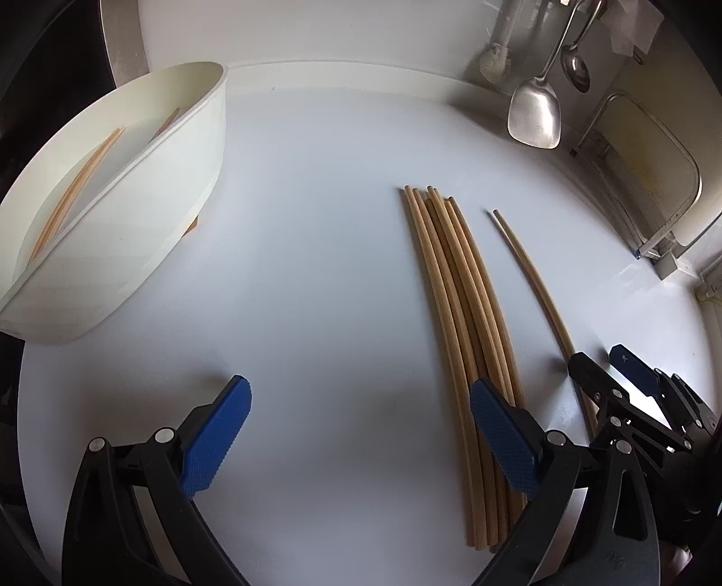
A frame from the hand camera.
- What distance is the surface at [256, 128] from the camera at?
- 217 mm.
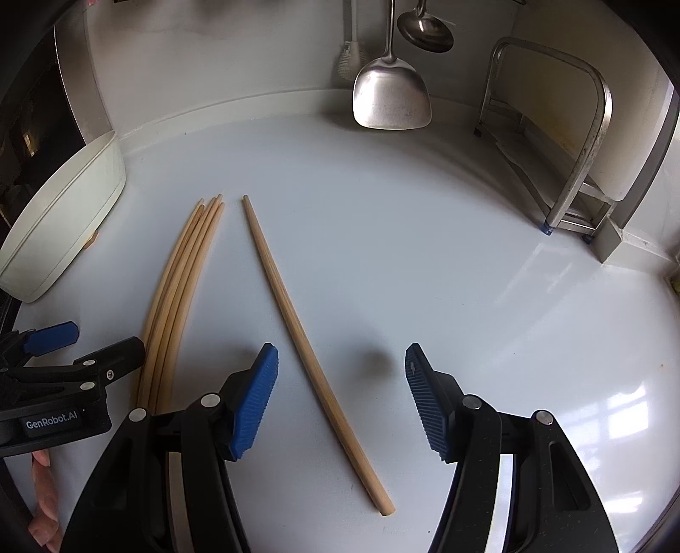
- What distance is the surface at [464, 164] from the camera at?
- 238 mm.
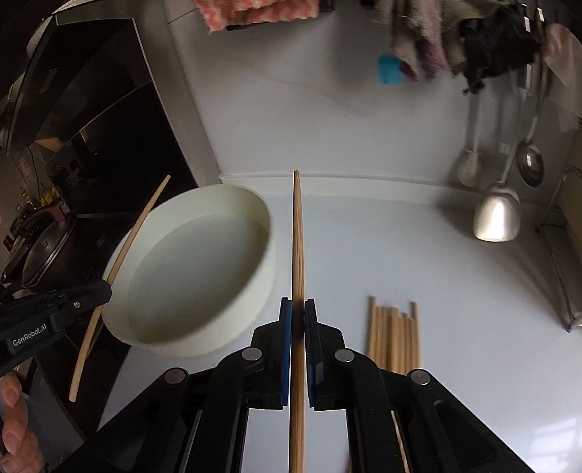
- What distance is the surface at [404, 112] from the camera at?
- 301 mm.
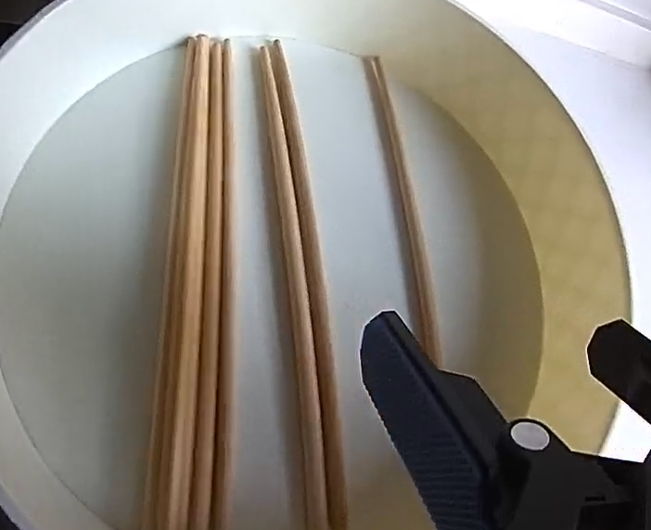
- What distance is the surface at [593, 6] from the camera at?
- 388 mm.
